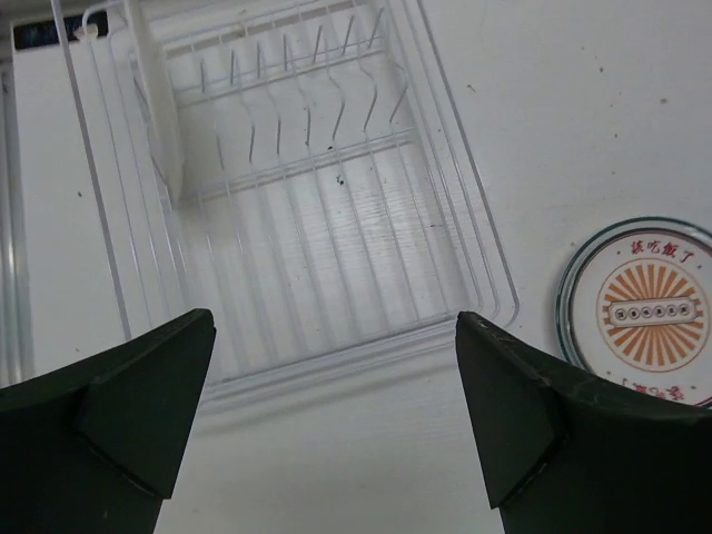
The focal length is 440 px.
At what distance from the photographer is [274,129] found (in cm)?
47.1

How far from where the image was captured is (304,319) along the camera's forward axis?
44.9cm

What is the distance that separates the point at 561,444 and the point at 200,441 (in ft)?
1.424

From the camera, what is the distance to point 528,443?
0.290ft

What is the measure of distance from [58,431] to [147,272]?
0.422 meters

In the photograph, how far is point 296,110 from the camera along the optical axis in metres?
0.472

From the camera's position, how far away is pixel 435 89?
469mm

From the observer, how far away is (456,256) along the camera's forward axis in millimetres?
449

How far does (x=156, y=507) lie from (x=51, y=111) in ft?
1.731

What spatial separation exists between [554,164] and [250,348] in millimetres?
370

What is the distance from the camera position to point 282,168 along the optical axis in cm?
46.6

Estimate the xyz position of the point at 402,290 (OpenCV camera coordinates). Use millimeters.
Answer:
(56, 20, 447)

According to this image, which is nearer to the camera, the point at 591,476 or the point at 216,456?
the point at 591,476

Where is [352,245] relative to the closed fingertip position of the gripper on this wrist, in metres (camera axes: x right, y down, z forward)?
(0.010, -0.044, 0.305)

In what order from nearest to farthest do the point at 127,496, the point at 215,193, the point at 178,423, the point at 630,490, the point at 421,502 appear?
the point at 630,490
the point at 127,496
the point at 178,423
the point at 421,502
the point at 215,193

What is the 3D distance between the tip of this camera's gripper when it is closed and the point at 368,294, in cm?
30.0

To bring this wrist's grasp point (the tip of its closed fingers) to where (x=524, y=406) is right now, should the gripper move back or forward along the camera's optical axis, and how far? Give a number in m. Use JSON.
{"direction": "back", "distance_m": 0.059}

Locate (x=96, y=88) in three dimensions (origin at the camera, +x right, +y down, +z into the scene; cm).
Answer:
(-28.2, -20.5, 48.4)

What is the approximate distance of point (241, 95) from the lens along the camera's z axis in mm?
477

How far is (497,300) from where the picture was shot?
0.442 metres

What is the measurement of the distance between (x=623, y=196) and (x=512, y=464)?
447mm

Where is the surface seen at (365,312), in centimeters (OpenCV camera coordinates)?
(1.8, 4.2, 44.7)

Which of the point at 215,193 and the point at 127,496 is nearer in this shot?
the point at 127,496

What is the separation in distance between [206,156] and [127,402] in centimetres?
41.9

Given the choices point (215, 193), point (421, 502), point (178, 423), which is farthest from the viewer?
point (215, 193)

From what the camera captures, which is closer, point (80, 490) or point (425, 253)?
point (80, 490)

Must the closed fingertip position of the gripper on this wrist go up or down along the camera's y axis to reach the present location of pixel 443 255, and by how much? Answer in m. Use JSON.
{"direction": "up", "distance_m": 0.033}
